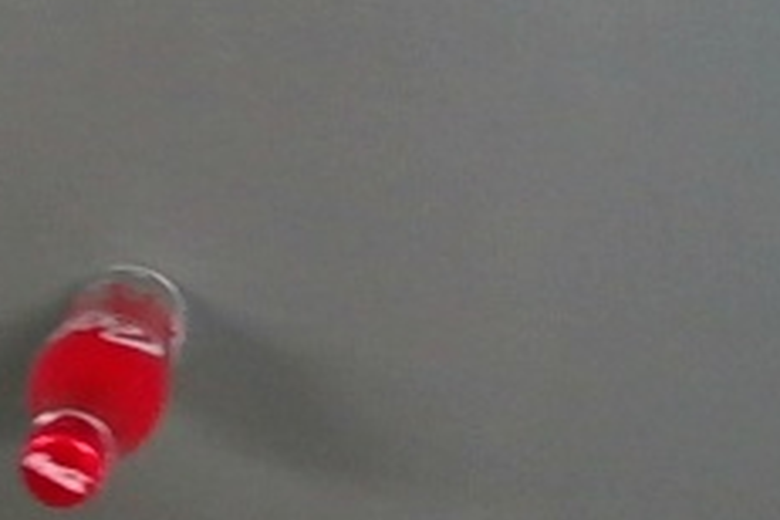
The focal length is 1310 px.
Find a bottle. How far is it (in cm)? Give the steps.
Location: (99, 386)
Edge pixels: (31, 370), (166, 404)
Span in the image = √((166 − 31)² + (404 − 370)²) = 139 px
True span ≈ 5.4 cm
Distance from the camera = focal length × true span / span in the image = 1310 × 5.4 / 139 = 50.9 cm
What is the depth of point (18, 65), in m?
0.583
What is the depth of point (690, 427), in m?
0.612
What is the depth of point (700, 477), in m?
0.618
